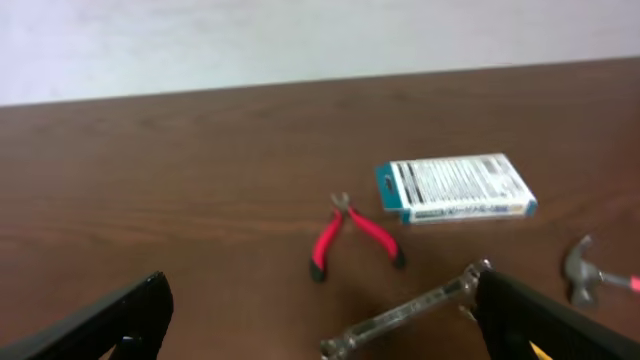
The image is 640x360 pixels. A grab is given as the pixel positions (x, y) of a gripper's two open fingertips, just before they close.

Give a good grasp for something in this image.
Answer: [[310, 238], [342, 244]]

